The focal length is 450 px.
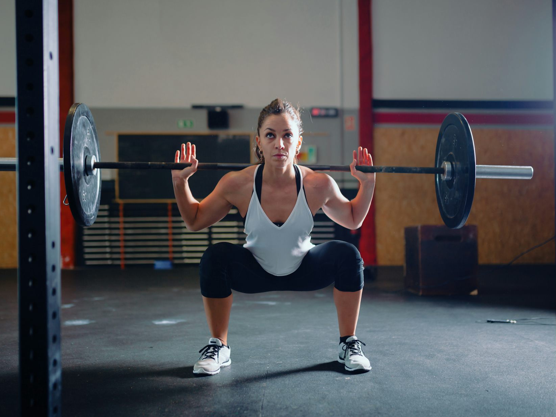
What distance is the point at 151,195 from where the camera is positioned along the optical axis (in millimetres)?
5093

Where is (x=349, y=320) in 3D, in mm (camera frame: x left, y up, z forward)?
(-265, -416, 1676)

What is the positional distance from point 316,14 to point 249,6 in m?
0.79

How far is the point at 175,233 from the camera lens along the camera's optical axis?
5154mm

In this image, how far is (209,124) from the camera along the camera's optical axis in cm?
513

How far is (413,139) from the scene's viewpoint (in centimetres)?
539

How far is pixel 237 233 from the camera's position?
5.21 m

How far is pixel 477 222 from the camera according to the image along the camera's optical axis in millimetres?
5411

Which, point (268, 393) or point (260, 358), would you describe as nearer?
point (268, 393)

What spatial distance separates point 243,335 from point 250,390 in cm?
73

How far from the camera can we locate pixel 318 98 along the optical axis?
5.31 meters

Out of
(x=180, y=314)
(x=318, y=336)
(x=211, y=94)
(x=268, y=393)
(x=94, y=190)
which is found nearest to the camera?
(x=268, y=393)

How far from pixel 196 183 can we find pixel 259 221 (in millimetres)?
3548

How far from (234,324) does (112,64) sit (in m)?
3.94

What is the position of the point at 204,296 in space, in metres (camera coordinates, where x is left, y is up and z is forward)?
(0.27, -0.32, 1.61)

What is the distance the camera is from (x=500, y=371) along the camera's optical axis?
160 centimetres

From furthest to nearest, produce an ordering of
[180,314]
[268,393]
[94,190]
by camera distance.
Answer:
[180,314] > [94,190] > [268,393]

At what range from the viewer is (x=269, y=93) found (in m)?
5.27

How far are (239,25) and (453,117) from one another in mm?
4156

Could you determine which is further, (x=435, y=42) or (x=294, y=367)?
(x=435, y=42)

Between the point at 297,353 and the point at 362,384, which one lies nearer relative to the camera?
the point at 362,384

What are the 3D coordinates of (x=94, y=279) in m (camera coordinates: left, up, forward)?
(1.74, -0.67, 4.18)

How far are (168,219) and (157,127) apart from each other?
1.08 metres
